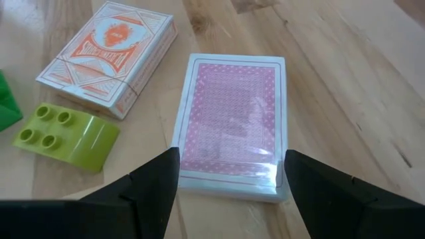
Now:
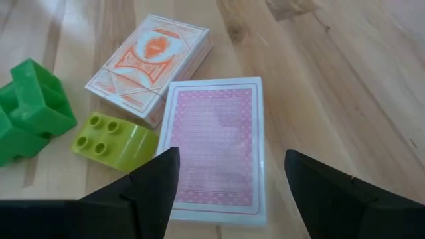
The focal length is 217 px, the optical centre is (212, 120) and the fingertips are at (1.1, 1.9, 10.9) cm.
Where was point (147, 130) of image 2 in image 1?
[104, 121]
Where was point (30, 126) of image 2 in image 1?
out of view
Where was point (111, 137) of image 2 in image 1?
[63, 129]
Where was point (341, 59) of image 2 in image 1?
[298, 51]
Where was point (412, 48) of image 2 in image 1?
[356, 42]
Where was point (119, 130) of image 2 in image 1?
[71, 121]
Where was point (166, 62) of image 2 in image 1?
[130, 50]
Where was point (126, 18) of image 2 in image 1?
[83, 5]
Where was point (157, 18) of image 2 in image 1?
[115, 5]
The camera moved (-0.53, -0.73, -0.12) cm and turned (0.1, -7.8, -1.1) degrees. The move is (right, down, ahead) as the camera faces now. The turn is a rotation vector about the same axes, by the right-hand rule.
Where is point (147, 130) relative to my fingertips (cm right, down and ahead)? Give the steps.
Match in image 1: (104, 121)
Lens distortion: small
Without the rotation = (104, 121) rotated by (-0.1, 7.8, 1.1) degrees = (139, 120)
Disparity in y = 120 - 130 = -10 px
Pixels from centre = 120 - 120 = 0 px
Depth = (focal length * move down - pixels from centre * move ahead) / disparity = (217 * (-0.73) - 0 * (-0.12)) / (-10) = (-158.41 - 0) / (-10) = -158.41 / (-10) = 15.8 cm
Right of the camera = (x - centre x) * depth / focal length = (147 - 212) * 15.8 / 217 = -4.7 cm
Down from the camera = (y - centre y) * depth / focal length = (130 - 120) * 15.8 / 217 = 0.7 cm
Offset = (right, down, depth) - fingertips = (-4.7, 0.7, 15.8) - (1.1, 1.9, 10.9) = (-5.8, -1.2, 4.9) cm
Between the fingers? no
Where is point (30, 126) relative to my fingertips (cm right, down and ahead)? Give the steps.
Match in image 1: out of view, so can't triangulate
Depth: about 15.9 cm
Right of the camera: about -13.5 cm
Down from the camera: about 0.5 cm
Offset = (right, down, depth) - fingertips = (-13.5, 0.5, 15.9) - (1.1, 1.9, 10.9) = (-14.6, -1.4, 5.0) cm
Between the fingers? no
